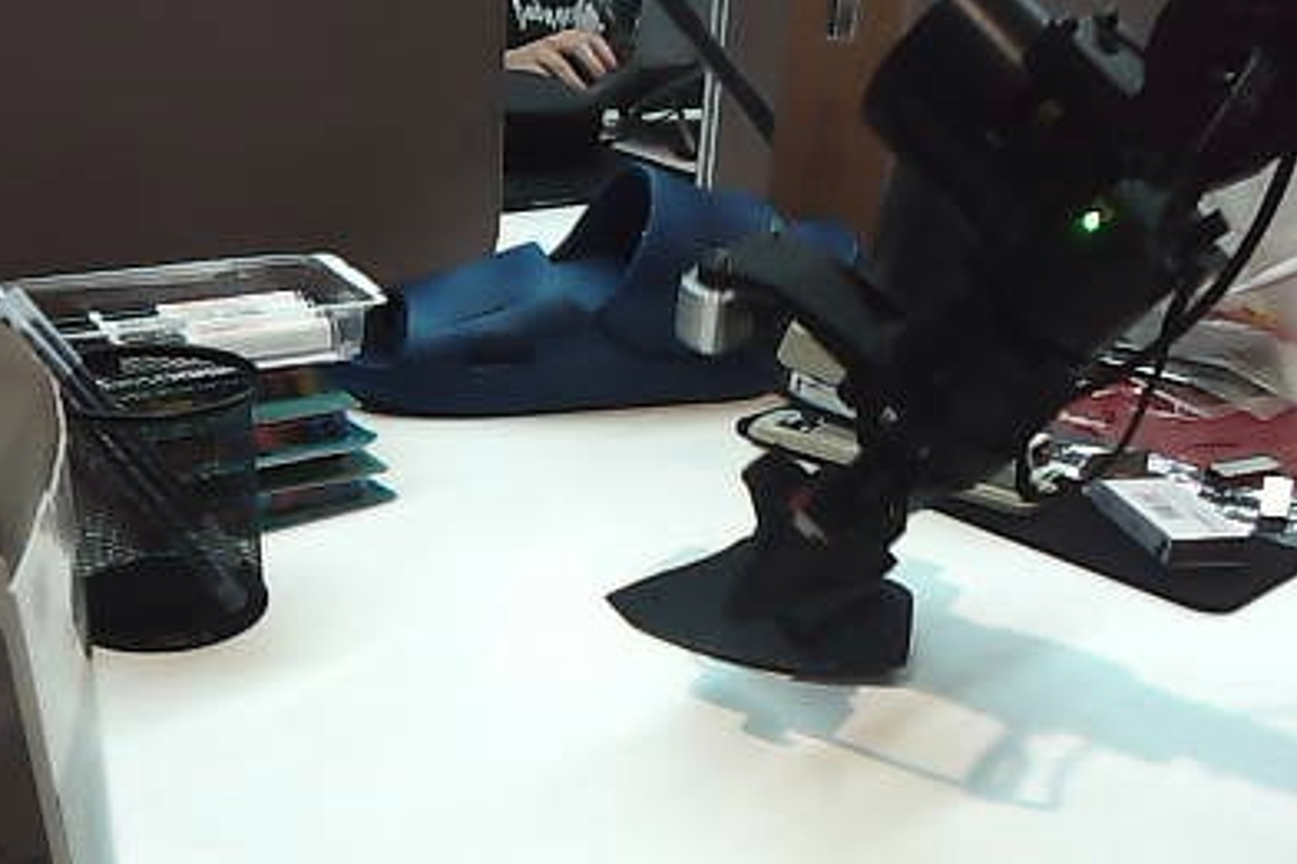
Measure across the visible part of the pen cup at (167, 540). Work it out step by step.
Real size ≈ 12.3 cm
Edges: (158, 349), (172, 646)
Apparent size = √((172 - 158)² + (646 - 349)²) = 297 px
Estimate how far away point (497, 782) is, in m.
0.52
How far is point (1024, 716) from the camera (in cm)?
57.0
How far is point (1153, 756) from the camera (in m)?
0.55
